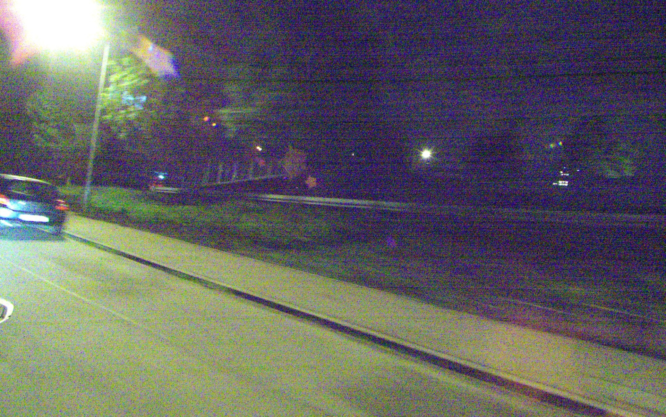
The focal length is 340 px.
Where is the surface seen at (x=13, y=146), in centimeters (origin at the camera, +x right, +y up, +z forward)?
(-2732, 583, 2914)

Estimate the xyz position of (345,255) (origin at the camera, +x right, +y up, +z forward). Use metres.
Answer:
(0.30, -0.99, 9.27)

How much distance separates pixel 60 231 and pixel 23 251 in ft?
9.95

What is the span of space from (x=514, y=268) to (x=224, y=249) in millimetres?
7749

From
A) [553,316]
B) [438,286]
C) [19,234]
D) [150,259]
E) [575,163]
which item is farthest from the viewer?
[575,163]

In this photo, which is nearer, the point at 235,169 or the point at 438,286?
the point at 438,286

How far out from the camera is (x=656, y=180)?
14.6 m

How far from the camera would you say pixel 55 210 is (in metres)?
9.41

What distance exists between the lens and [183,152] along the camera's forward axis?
56.2 feet

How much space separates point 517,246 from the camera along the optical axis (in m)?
8.36

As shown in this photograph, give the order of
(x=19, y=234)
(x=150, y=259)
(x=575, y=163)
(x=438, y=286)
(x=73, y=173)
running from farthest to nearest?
(x=73, y=173) > (x=575, y=163) > (x=19, y=234) > (x=150, y=259) > (x=438, y=286)

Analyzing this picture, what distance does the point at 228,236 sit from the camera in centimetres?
1162

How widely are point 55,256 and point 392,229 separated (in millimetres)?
8531

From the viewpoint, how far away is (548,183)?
17791mm

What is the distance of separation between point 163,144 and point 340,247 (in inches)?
436

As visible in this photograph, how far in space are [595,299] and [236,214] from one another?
37.5 ft

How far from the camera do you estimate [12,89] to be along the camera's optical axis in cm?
2895

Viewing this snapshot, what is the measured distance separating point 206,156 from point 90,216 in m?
19.6

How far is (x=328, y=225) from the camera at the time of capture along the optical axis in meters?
10.8

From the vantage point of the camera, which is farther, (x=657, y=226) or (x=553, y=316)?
(x=657, y=226)

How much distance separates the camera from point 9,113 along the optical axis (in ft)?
94.0

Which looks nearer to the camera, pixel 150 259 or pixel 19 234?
pixel 150 259

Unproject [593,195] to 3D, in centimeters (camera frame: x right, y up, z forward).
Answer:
(1229, 104, 1625)
